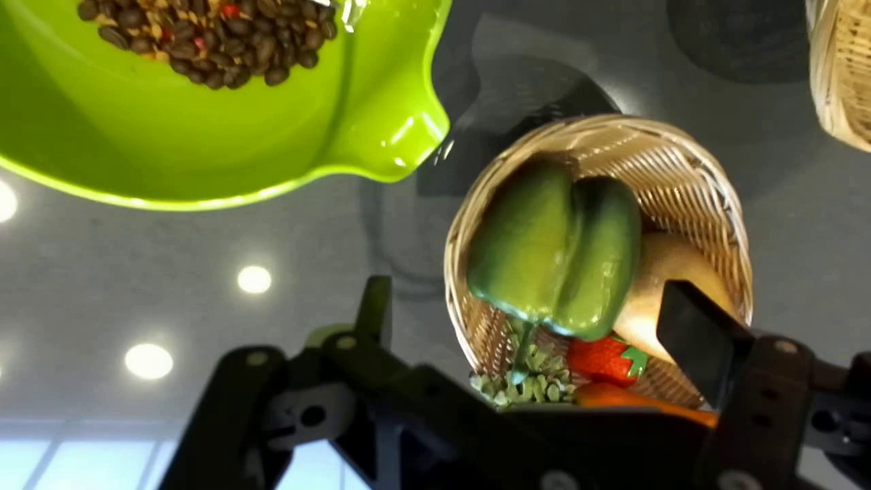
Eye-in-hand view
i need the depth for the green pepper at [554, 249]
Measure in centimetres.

22.6 centimetres

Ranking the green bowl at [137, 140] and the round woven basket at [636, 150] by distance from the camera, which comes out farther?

the round woven basket

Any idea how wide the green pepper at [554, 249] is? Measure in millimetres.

75 millimetres

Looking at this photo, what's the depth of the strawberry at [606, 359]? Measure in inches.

12.2 inches

